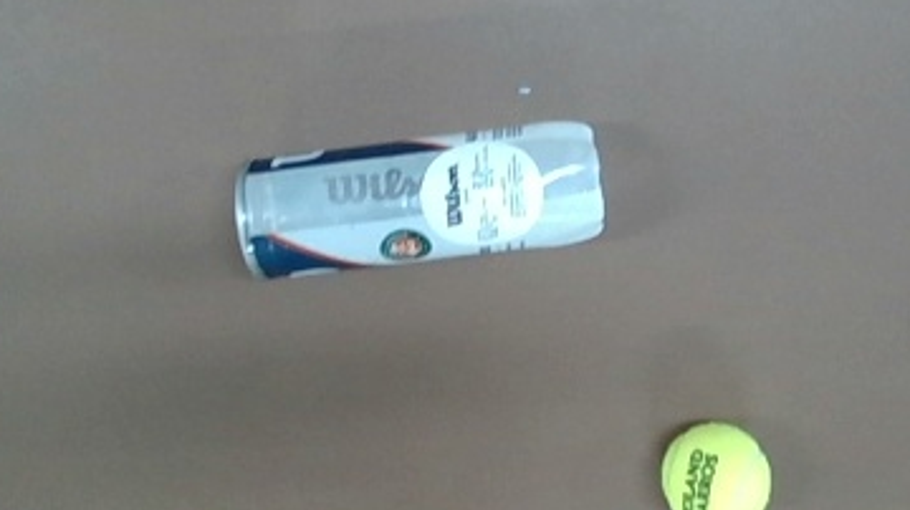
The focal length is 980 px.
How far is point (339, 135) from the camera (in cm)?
62.8
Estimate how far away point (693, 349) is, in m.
0.646
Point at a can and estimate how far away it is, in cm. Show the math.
Pixel: (514, 188)
Opposite edges: (236, 221), (600, 179)
Span in the image = √((600 - 236)² + (221 - 179)²) = 366 px
Real span ≈ 21.1 cm
Depth = focal length × real span / span in the image = 980 × 21.1 / 366 = 56.5 cm
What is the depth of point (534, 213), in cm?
56.7
